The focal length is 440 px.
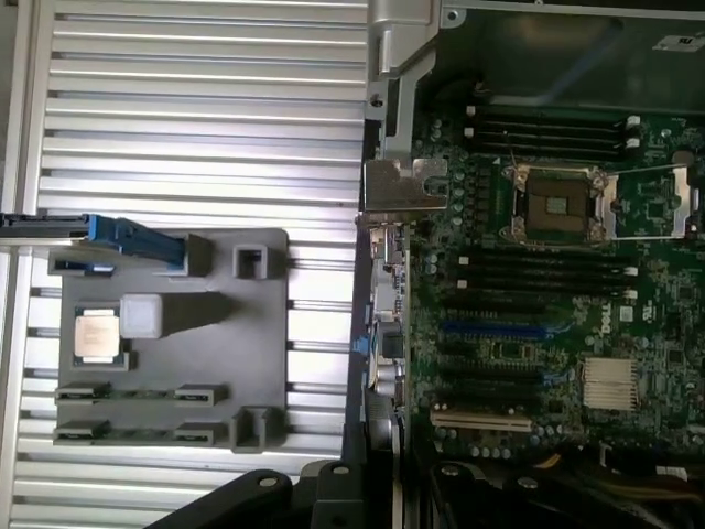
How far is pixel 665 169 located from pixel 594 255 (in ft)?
0.345

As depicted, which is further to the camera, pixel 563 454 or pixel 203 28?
pixel 203 28

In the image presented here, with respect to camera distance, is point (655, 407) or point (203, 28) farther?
point (203, 28)

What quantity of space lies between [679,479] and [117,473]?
48.7 cm

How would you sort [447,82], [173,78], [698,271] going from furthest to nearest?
[173,78] > [698,271] > [447,82]

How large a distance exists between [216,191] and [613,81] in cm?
36.2

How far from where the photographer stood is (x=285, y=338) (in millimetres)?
411

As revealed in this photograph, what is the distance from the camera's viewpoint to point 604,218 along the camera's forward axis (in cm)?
38.5

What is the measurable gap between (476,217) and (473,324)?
0.097m

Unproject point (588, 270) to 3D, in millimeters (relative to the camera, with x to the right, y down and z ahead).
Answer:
(215, 1, 391)

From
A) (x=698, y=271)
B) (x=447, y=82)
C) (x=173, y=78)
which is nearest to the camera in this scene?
(x=447, y=82)

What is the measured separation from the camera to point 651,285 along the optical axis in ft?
1.281

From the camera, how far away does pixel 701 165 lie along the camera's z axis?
395mm

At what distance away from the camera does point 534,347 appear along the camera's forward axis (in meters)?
0.390

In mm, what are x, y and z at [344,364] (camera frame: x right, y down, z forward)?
(-7, 90, 412)

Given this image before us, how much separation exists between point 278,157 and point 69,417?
31.6 centimetres

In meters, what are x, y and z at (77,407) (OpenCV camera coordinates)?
(-0.256, 0.128, 0.401)

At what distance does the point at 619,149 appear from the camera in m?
0.391

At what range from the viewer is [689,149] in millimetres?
397

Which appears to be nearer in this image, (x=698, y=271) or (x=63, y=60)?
(x=698, y=271)

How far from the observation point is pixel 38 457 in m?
0.416

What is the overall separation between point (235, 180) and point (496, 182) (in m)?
0.249

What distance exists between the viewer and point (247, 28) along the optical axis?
0.434 meters
